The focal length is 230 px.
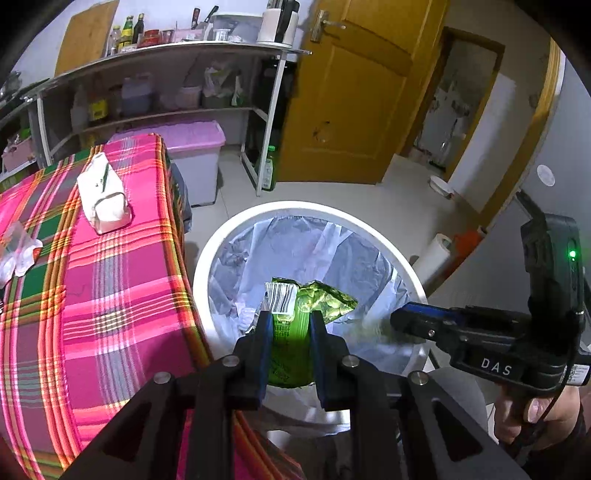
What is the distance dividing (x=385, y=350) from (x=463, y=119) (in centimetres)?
396.2

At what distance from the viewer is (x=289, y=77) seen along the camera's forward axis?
2.759ft

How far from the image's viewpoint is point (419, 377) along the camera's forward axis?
2.54 inches

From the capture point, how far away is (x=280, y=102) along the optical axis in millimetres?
942

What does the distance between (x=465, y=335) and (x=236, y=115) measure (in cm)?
141.0

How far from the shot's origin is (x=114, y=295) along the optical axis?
4.83 inches

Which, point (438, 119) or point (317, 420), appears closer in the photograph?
point (317, 420)

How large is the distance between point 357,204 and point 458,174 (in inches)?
62.67

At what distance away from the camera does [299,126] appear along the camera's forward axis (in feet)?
3.283

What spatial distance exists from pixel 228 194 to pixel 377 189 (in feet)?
3.367

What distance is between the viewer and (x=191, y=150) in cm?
72.0

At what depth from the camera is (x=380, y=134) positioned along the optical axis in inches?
47.09

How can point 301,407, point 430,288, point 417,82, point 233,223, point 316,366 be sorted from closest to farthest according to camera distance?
point 316,366, point 301,407, point 233,223, point 430,288, point 417,82

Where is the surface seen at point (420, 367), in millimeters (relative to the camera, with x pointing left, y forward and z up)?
(-120, 171, -103)

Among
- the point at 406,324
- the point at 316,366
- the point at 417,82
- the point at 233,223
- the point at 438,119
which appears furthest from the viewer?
the point at 438,119

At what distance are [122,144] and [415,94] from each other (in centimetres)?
153.2

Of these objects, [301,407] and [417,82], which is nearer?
[301,407]

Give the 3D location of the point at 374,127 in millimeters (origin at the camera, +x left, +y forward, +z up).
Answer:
(-489, 1140, 784)

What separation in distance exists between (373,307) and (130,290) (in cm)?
27.2

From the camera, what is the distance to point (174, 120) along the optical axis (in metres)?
0.868

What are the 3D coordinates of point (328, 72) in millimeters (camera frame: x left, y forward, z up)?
(-167, 801, 883)

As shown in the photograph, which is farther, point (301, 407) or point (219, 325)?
point (219, 325)

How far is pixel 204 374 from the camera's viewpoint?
2.71 inches
